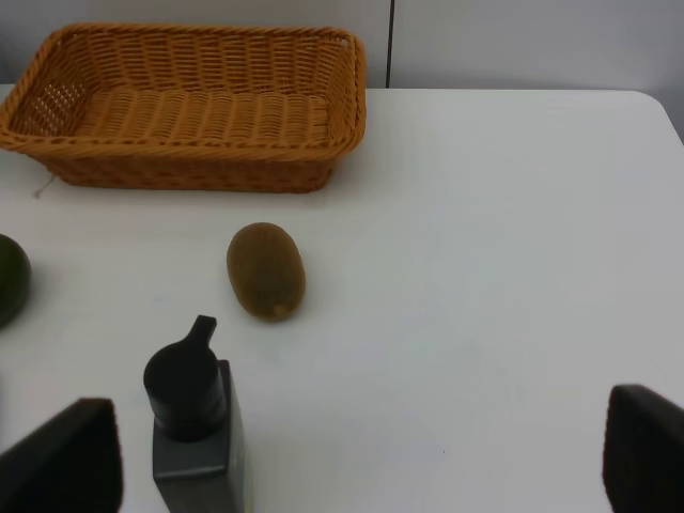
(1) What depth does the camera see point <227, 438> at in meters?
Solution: about 0.286 m
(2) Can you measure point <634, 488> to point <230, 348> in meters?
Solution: about 0.364 m
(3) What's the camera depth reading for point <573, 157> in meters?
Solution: about 0.597 m
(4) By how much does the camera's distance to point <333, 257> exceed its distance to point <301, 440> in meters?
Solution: about 0.111 m
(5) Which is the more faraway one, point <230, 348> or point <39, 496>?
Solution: point <230, 348>
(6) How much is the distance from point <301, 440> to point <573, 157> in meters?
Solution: about 0.372 m
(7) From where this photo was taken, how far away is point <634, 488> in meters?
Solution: about 0.108 m
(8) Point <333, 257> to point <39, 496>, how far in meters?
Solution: about 0.422 m
